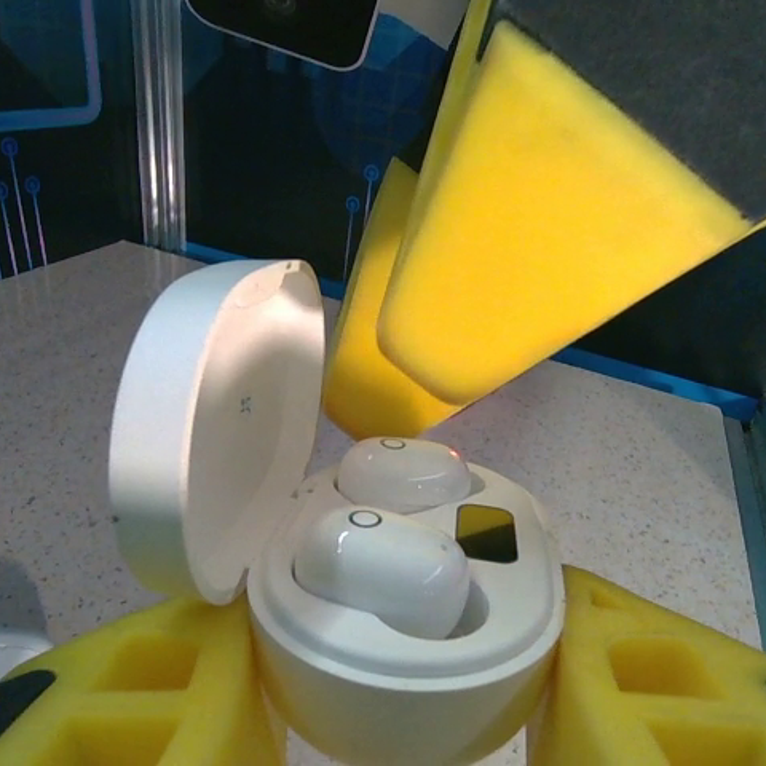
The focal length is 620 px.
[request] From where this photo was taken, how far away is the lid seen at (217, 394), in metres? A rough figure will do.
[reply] 0.08 metres
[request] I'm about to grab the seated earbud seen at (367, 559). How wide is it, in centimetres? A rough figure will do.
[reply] 1 centimetre
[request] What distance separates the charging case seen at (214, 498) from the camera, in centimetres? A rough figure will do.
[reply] 8 centimetres
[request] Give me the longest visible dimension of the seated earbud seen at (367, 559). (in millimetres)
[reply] 19 millimetres
